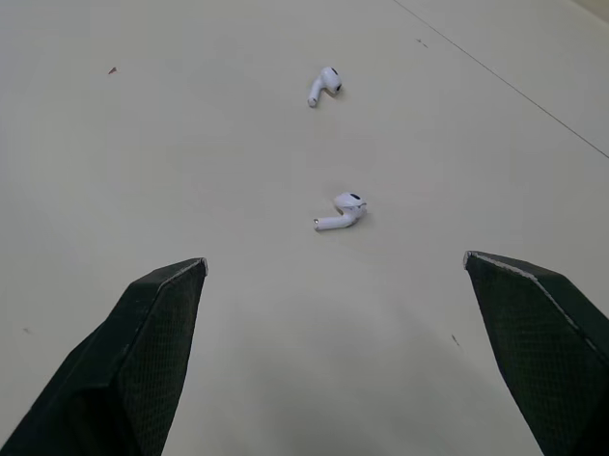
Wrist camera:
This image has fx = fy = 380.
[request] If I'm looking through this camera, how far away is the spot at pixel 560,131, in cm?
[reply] Looks like 26.8 centimeters.
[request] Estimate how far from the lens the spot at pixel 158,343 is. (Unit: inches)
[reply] Close to 2.7 inches.
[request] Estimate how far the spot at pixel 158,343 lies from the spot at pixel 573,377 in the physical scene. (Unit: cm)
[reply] Somewhere around 7.3 centimeters.
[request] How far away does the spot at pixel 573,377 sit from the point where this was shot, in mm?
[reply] I'd say 62 millimeters.
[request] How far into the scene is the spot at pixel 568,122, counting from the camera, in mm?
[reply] I'd say 274 millimeters.
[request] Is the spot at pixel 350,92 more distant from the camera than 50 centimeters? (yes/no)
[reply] No
